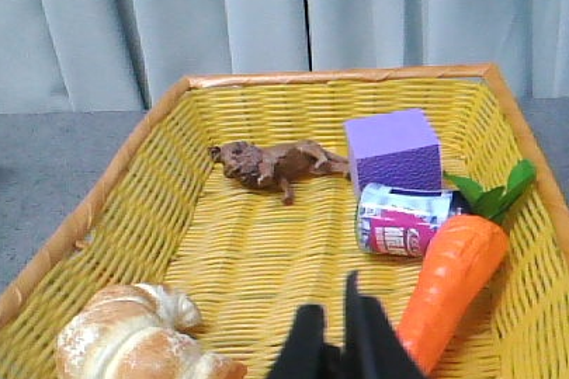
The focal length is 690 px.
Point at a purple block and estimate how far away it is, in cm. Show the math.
Position in the image: (395, 146)
Endpoints: (348, 159), (440, 147)
Size in the image = sqrt((440 - 348)^2 + (159 - 147)^2) = 93 px
True size: about 6.4 cm
Distance from the camera = focal length * true size / size in the image = 690 * 6.4 / 93 = 47.5 cm
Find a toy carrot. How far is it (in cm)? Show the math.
Position in the image: (467, 250)
Endpoints: (427, 249), (492, 273)
Size in the image = sqrt((492 - 427)^2 + (273 - 249)^2) = 69 px
True size: about 3.7 cm
Distance from the camera = focal length * true size / size in the image = 690 * 3.7 / 69 = 37.0 cm
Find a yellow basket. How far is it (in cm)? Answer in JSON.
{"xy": [533, 353], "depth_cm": 33.6}
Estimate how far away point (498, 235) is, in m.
0.392
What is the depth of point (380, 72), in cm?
61.5
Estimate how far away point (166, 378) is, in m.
0.313
